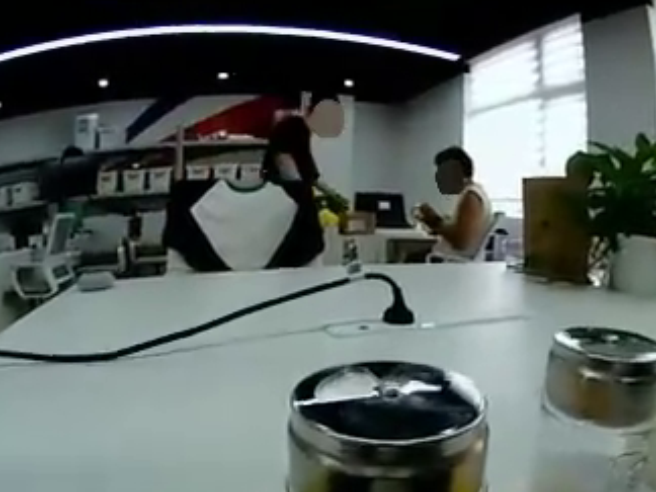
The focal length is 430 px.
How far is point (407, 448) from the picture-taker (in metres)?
0.067

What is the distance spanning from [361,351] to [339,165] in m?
4.856

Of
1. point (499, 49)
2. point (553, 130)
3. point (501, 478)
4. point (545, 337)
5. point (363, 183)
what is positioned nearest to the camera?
point (501, 478)

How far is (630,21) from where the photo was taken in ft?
6.766

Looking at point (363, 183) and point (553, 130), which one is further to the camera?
point (363, 183)

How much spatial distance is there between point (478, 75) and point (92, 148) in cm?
420.5

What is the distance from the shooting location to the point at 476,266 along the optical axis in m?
1.096

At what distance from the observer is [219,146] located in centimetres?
474.1

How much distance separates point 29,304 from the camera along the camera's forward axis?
95.93 inches

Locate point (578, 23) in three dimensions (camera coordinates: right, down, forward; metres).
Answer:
(1.812, -1.862, 2.588)

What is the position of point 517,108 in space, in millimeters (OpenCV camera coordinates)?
(1608, -1291, 3395)

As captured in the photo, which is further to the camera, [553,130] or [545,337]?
[553,130]

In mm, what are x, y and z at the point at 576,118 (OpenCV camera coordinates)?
(1799, -1053, 2734)

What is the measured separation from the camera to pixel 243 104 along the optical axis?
4975 mm

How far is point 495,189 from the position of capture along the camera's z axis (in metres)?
3.686

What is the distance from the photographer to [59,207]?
10.023 feet

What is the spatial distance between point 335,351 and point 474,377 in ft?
0.446

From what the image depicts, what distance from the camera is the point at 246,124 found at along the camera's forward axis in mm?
4975

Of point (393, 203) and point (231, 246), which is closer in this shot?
point (231, 246)

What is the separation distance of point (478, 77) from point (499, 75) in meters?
0.333

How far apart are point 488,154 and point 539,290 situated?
338.4 centimetres

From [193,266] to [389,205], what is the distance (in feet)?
7.955

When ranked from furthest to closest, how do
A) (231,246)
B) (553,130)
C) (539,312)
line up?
1. (553,130)
2. (231,246)
3. (539,312)
